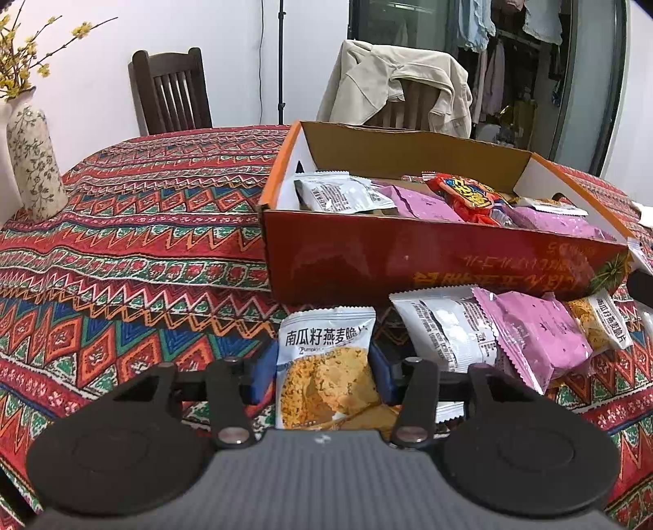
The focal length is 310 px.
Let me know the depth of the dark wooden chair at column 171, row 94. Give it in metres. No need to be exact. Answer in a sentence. Measured from the camera, the dark wooden chair at column 171, row 94 is 0.73m away.
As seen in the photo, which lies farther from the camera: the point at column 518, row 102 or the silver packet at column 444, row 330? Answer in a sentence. Of the point at column 518, row 102 and the silver packet at column 444, row 330, the more distant from the viewpoint is the point at column 518, row 102.
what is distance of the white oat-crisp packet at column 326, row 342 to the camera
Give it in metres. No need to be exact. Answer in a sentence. The white oat-crisp packet at column 326, row 342 lies at roughly 0.15m from the camera.
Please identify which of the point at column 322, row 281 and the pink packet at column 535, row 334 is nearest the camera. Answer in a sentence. Checking the point at column 322, row 281 against the pink packet at column 535, row 334, the one with less depth is the pink packet at column 535, row 334.
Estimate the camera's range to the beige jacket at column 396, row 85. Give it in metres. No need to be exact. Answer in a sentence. From the lens, the beige jacket at column 396, row 85 is about 0.95m away.
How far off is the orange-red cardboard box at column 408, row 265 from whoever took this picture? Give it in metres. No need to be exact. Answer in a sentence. The z-distance from the camera to the orange-red cardboard box at column 408, row 265 is 0.17m.
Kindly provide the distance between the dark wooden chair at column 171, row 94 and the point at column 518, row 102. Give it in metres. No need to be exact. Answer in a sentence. The distance of the dark wooden chair at column 171, row 94 from the point at column 518, row 102 is about 3.89m.
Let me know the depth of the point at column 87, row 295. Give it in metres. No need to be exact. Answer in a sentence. Relative to the camera, the point at column 87, row 295 sits at a depth of 0.19m.
